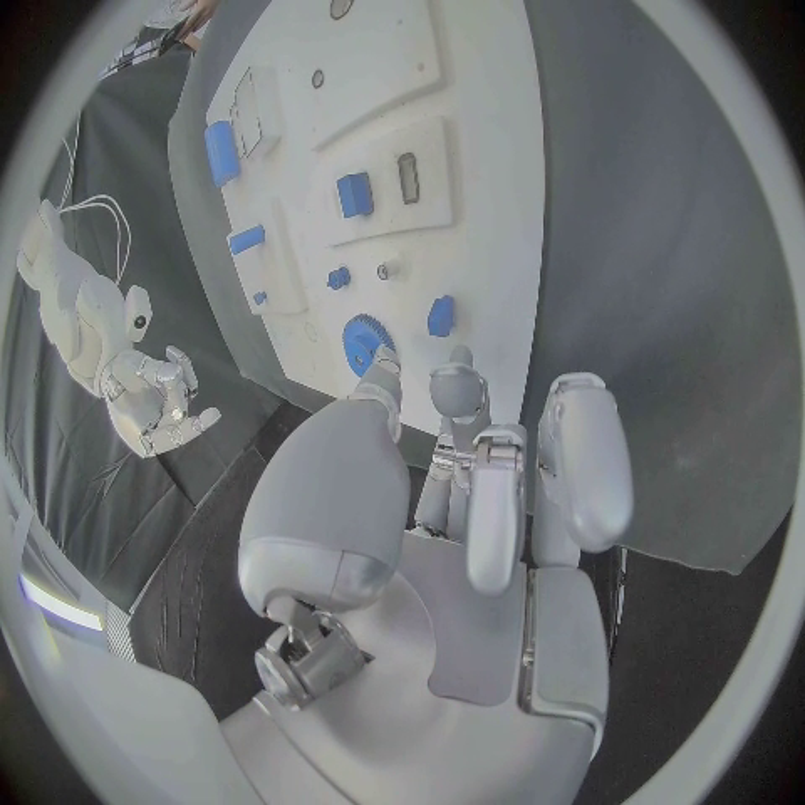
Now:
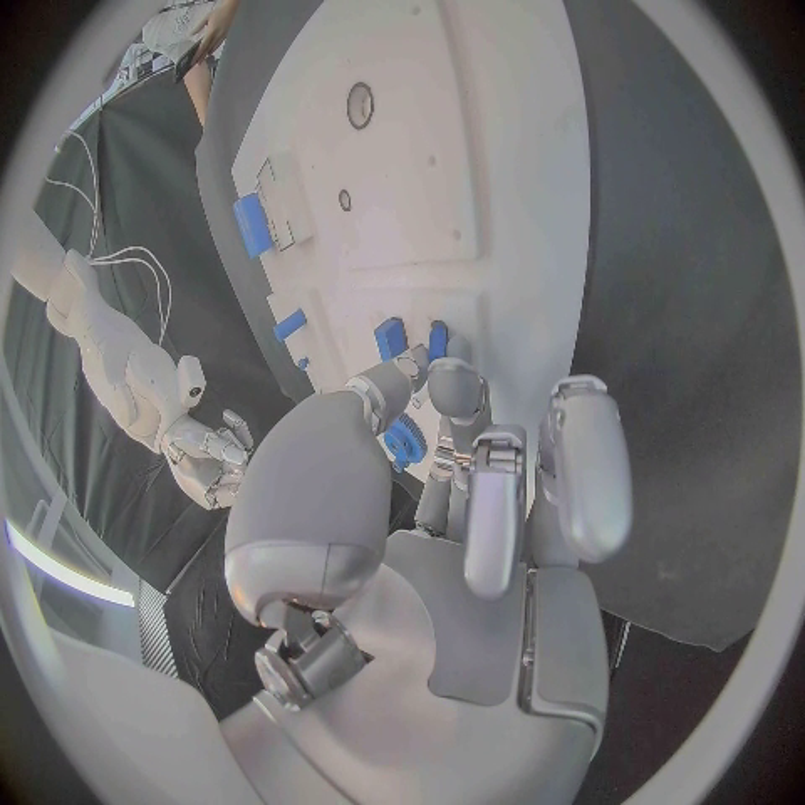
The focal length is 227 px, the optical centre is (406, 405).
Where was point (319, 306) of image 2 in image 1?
[280, 215]
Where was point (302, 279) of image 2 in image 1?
[265, 194]
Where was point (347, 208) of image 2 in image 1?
[319, 85]
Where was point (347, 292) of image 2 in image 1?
[311, 182]
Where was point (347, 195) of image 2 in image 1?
[321, 73]
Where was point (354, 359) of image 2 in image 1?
[313, 272]
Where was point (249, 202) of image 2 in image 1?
[220, 127]
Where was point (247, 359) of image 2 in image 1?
[206, 348]
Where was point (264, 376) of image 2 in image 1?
[223, 367]
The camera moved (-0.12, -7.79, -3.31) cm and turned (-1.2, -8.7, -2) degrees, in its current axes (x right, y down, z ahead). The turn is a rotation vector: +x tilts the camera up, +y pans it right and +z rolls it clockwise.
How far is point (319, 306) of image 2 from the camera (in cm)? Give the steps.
In image 1: (280, 215)
Lens distortion: too large to triangulate
Estimated depth ≈ 22.8 cm
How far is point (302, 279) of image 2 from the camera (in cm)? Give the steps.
In image 1: (265, 194)
Lens distortion: too large to triangulate
Estimated depth ≈ 22.8 cm
